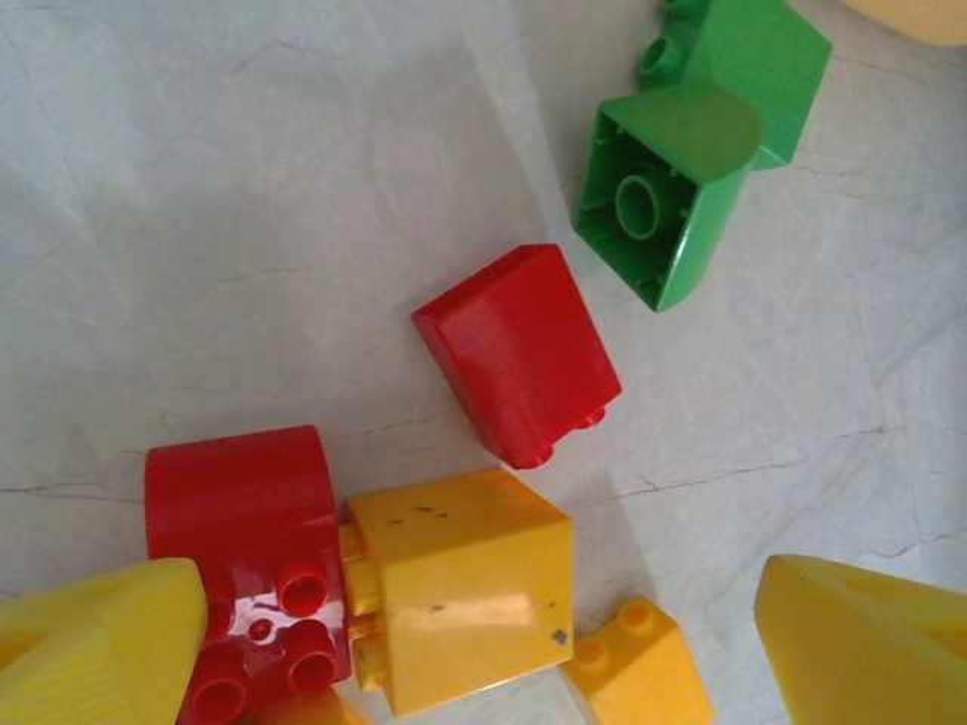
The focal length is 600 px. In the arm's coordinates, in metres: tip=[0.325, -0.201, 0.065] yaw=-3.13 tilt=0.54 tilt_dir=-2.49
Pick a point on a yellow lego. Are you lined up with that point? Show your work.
Yellow lego: at (455, 562)
Going straight down, the gripper lands at: (444, 551)
Gap right in the image ~ 0.002 m
Gap up in the image ~ -0.002 m
Image right, in the arm's axes = (cos(yaw), sin(yaw)) = (cos(-3.13), sin(-3.13)) = (-1.000, -0.012)
Image up, in the arm's axes = (-sin(yaw), cos(yaw)) = (0.012, -1.000)
Move = gap right * image right + gap up * image up = 0.002 * (-1.000, -0.012) + (-0.002) * (0.012, -1.000) = (-0.002, 0.002) m
New position = tip + move = (0.325, -0.201) + (-0.002, 0.002) = (0.323, -0.199) m
Distance to move = sqrt((-0.002)**2 + 0.002**2) = 0.003 m
Lined up (within 0.02 m)? 0.003 < 0.02, so yes
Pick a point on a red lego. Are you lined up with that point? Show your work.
Red lego: at (511, 339)
Going straight down, the gripper lands at: (444, 551)
Gap right in the image ~ 0.021 m
Gap up in the image ~ 0.036 m
Image right, in the arm's axes = (cos(yaw), sin(yaw)) = (cos(-3.13), sin(-3.13)) = (-1.000, -0.012)
Image up, in the arm's axes = (-sin(yaw), cos(yaw)) = (0.012, -1.000)
Move = gap right * image right + gap up * image up = 0.021 * (-1.000, -0.012) + 0.036 * (0.012, -1.000) = (-0.021, -0.036) m
New position = tip + move = (0.325, -0.201) + (-0.021, -0.036) = (0.304, -0.237) m
Distance to move = sqrt((-0.021)**2 + (-0.036)**2) = 0.042 m
Lined up (within 0.02 m)? 0.042 >= 0.02, so no
